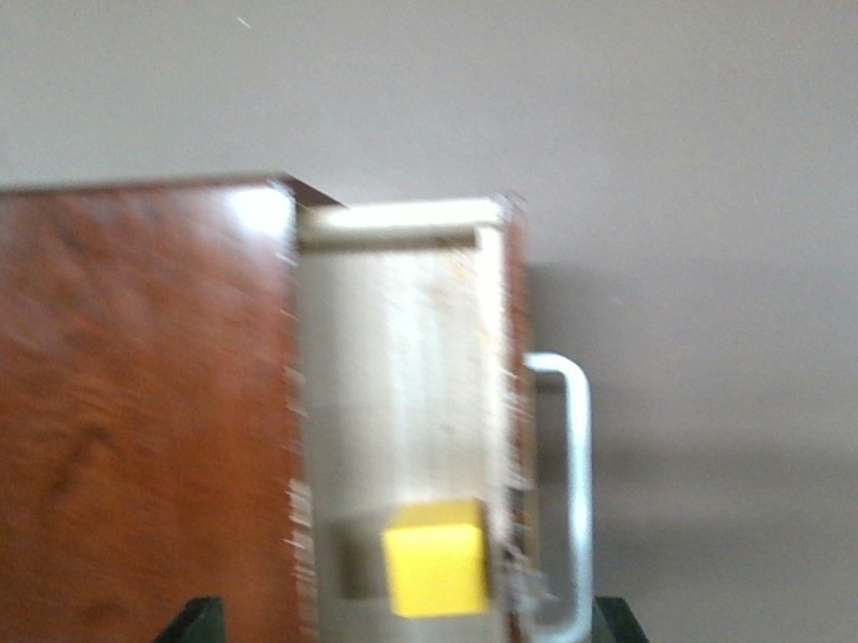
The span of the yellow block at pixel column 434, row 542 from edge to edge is 0.053 m.
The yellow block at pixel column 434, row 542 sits 0.327 m from the camera.
